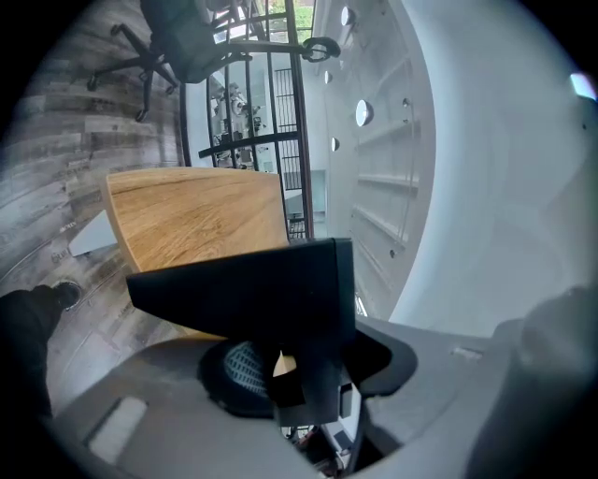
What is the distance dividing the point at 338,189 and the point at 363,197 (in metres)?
1.116

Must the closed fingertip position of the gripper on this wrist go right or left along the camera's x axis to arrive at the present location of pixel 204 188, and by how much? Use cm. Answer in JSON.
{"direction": "left", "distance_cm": 17.3}

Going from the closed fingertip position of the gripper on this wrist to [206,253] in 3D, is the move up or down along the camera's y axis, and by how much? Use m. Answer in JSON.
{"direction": "up", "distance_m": 0.035}

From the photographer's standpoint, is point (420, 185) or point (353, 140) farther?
point (353, 140)

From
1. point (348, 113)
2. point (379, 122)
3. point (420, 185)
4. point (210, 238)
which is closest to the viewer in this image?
point (210, 238)

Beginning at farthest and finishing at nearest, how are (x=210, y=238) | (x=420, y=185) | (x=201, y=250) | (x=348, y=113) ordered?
(x=348, y=113) → (x=420, y=185) → (x=210, y=238) → (x=201, y=250)

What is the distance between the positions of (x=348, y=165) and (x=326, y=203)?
185.9 cm

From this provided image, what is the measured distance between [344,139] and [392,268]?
4909mm

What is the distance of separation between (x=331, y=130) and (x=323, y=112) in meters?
0.803

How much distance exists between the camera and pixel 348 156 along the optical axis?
16.345ft

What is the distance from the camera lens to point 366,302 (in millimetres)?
4809

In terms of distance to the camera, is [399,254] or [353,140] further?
[353,140]

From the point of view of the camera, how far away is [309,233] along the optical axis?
1202 millimetres

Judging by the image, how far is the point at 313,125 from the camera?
4.510m

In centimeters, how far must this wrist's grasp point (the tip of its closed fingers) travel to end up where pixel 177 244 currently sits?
18.0

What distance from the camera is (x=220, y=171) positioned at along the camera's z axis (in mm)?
248

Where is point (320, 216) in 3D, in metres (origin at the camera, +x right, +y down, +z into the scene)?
(0.877, -1.274, 6.919)

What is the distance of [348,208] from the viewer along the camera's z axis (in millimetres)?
6075

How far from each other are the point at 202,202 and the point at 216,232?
0.061 meters

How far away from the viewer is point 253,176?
43.5cm

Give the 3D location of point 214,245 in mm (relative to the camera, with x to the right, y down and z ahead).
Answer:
(-158, 6, 230)

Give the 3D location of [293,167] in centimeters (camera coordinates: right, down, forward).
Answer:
(-36.8, -320.3, 566.6)

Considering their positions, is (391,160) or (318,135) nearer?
(391,160)

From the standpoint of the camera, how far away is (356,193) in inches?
225.44

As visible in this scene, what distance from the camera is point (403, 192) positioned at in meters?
2.959

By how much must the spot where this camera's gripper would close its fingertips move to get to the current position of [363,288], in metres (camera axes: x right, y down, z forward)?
(2.380, 1.781, 5.069)

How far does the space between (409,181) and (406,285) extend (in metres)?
2.543
